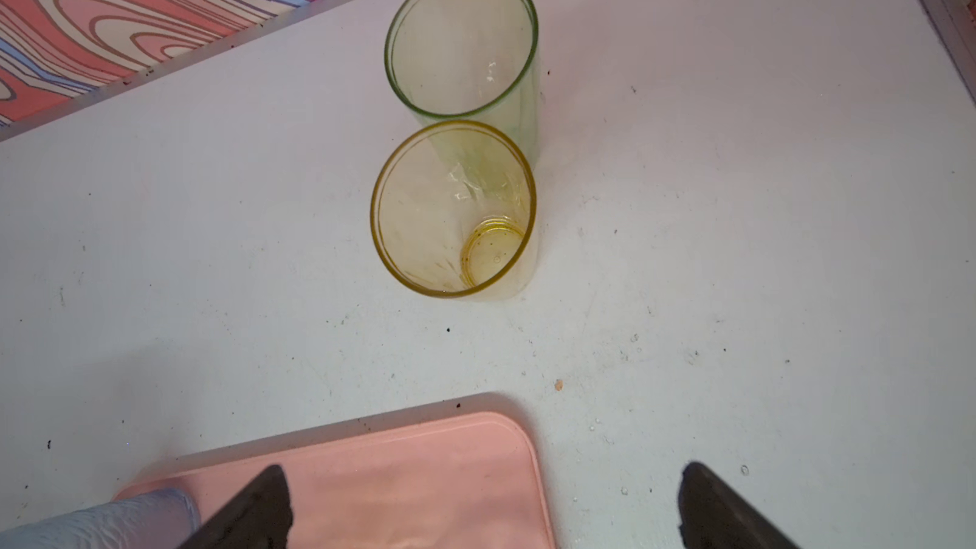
> Relative to my fingertips, how far to the side is the pink tray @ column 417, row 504? Tell me briefly.
Something like 49 mm left.
> Determine the axial distance between the fingertips and the pink tray. Tell me briefly.
135 mm ahead.
